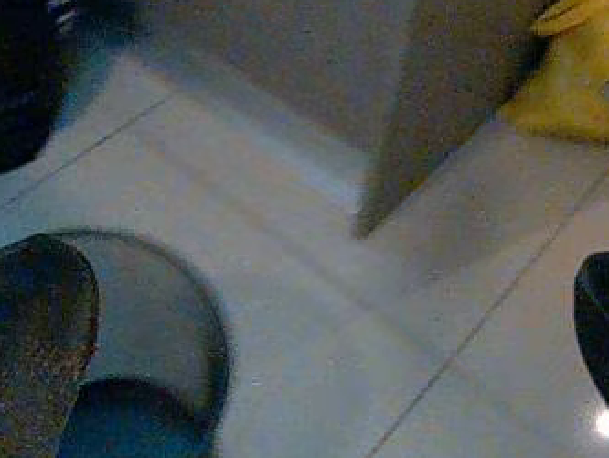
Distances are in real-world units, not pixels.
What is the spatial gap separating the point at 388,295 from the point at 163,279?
339 mm

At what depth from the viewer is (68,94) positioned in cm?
103.6

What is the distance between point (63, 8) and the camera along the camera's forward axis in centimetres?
91.2

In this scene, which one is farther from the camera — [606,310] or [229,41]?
[229,41]

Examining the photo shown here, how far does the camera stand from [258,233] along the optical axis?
933 mm

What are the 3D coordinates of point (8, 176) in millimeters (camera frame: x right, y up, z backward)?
(-382, 67, -941)

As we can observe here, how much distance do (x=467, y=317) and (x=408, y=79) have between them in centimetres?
29.4

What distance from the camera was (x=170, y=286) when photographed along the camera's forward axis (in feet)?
2.103

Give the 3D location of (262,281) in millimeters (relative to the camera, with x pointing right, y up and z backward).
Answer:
(-51, -63, -895)

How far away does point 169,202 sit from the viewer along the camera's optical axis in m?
0.950

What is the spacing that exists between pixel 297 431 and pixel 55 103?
0.530 m

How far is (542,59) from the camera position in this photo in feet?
3.481

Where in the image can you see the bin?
(189,328)

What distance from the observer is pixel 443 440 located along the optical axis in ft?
2.629

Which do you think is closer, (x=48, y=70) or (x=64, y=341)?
(x=64, y=341)

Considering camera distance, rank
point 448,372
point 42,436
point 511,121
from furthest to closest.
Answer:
point 511,121 > point 448,372 > point 42,436

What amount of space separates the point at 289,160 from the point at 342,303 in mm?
220

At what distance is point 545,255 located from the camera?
930 millimetres
